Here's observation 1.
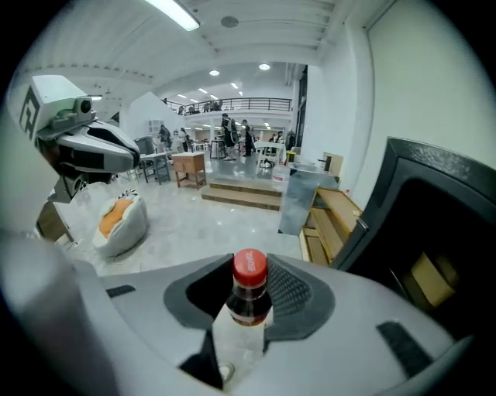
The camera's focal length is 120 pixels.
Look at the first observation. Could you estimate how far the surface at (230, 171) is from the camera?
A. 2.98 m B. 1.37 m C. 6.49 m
A
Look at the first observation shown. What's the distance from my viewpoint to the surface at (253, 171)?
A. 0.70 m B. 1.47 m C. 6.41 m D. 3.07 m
D
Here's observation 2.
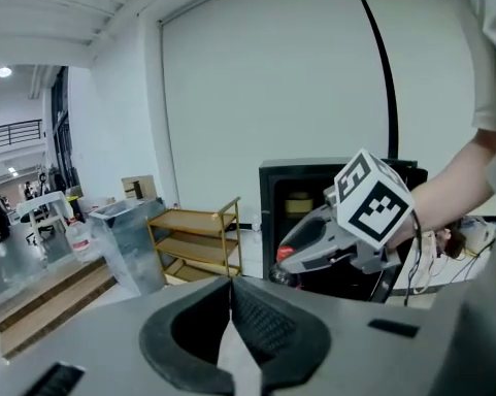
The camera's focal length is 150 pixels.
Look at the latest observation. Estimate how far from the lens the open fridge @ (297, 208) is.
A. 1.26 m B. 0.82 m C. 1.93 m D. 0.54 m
D
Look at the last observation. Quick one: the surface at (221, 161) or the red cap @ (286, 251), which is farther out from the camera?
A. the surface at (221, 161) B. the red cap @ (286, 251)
A
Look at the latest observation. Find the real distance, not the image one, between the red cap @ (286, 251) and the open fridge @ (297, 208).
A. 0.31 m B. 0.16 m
A
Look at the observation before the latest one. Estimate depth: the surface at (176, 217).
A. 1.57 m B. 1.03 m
A
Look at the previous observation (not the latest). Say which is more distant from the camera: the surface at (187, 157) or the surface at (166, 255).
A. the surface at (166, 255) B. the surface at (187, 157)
B
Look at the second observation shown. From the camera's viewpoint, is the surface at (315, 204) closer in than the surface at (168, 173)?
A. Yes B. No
A
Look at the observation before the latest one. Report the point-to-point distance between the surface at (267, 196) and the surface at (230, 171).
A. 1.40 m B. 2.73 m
A
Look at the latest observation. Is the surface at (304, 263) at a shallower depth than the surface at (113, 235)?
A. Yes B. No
A
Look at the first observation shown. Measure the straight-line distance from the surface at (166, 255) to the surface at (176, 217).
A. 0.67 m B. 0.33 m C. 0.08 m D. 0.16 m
A
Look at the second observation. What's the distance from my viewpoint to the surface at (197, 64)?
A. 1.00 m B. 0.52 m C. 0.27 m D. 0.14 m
A
